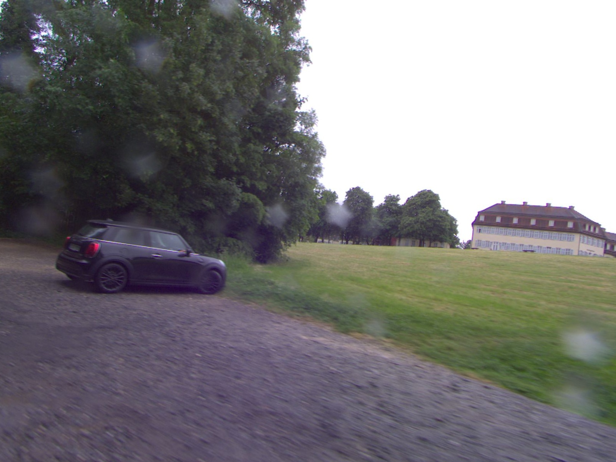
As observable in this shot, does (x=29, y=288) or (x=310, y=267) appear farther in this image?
(x=310, y=267)

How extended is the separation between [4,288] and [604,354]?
1137cm

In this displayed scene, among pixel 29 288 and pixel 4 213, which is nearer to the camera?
pixel 29 288

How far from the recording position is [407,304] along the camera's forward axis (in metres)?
10.7

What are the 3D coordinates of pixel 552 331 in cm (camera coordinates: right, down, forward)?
(576, 228, 898)

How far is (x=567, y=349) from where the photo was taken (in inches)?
293

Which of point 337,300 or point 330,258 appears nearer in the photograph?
point 337,300

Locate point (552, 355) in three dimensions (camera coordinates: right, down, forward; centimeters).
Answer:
(442, 217, 687)

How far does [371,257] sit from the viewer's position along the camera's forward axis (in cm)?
3170

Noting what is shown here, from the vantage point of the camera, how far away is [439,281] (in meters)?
17.4

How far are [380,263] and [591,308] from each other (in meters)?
14.1

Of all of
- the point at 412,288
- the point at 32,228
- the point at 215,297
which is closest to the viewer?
the point at 215,297

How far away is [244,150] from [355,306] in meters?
10.1

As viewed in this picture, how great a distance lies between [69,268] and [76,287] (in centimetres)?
49

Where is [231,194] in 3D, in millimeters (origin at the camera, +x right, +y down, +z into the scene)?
(-3107, -1437, 15438)

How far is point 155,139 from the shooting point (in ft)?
42.4

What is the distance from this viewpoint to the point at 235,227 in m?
20.2

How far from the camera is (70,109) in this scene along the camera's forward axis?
1265 cm

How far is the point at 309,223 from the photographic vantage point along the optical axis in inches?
965

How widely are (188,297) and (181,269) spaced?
0.65 m

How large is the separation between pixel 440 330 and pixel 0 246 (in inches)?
562

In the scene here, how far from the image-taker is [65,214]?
61.5ft

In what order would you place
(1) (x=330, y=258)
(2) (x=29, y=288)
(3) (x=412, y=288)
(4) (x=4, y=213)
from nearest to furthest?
(2) (x=29, y=288) < (3) (x=412, y=288) < (4) (x=4, y=213) < (1) (x=330, y=258)
